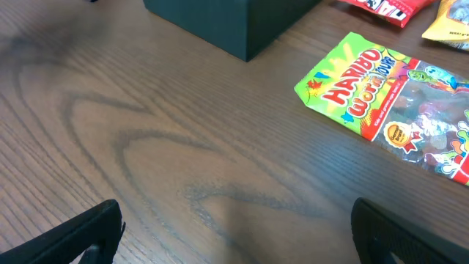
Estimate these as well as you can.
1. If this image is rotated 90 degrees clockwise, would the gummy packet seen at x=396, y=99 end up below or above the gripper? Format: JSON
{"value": "below"}
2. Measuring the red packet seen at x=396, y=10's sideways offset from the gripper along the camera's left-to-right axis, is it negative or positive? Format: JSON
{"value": "positive"}
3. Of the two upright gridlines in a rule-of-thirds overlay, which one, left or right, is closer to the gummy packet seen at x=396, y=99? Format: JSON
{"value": "right"}
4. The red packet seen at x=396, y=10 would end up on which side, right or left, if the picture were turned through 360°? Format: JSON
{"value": "right"}
